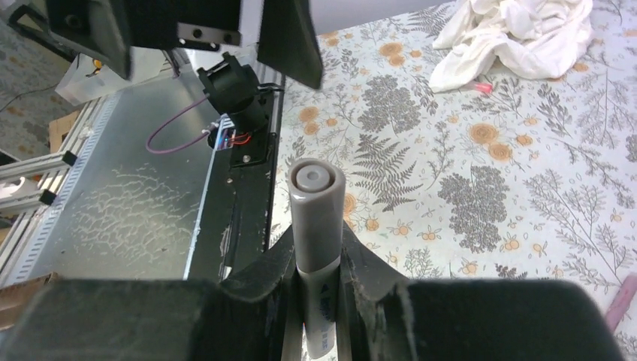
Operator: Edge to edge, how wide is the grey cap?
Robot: 0.6 inches
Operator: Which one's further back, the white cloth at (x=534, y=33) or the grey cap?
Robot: The white cloth
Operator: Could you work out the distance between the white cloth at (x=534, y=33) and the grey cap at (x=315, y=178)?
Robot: 24.5 inches
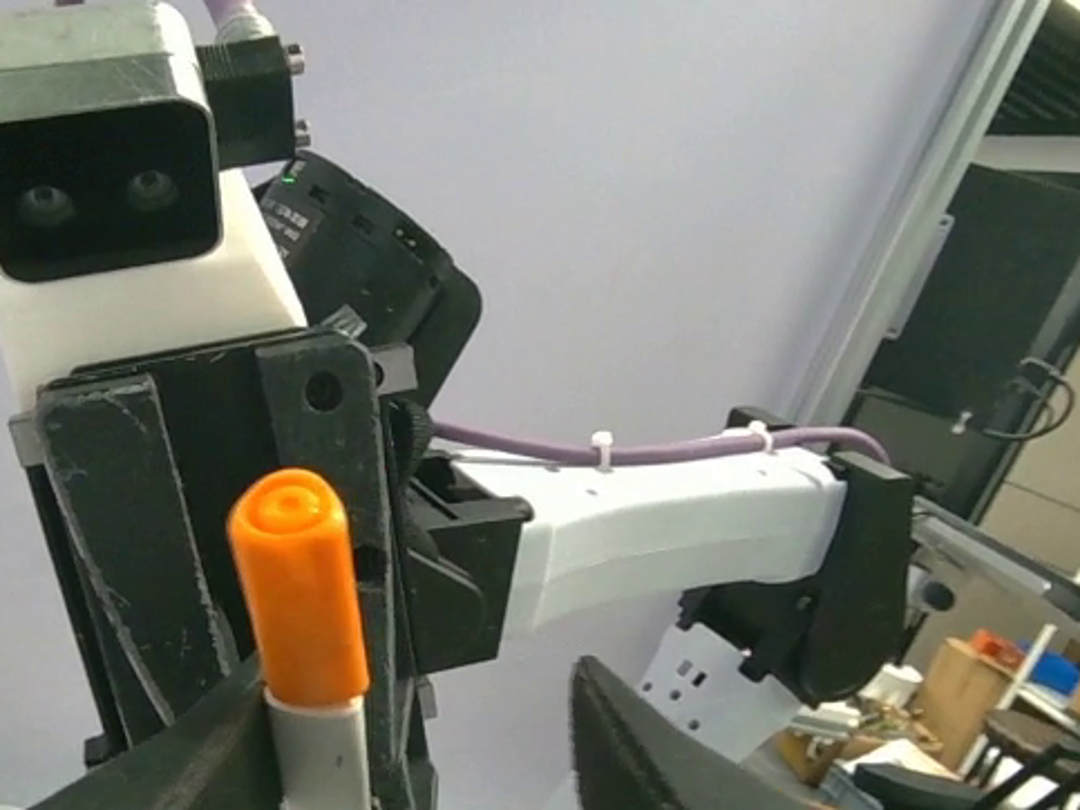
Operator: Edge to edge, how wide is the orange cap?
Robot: 0.5 inches
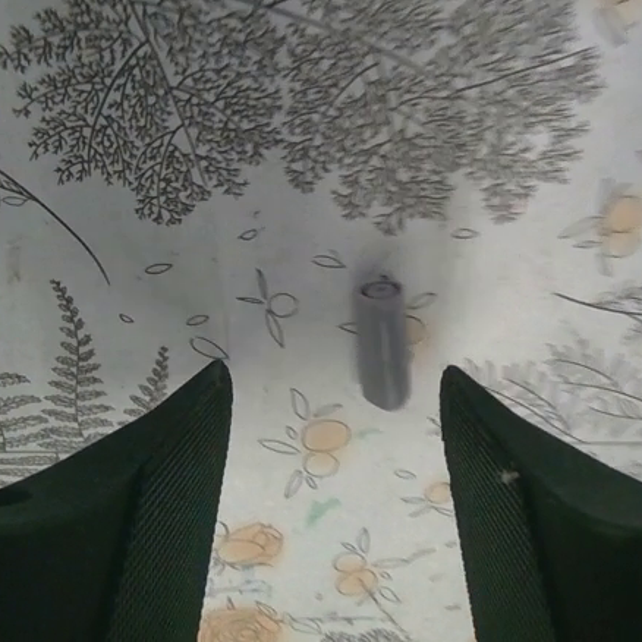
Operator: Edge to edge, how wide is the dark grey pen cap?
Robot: 0.5 inches
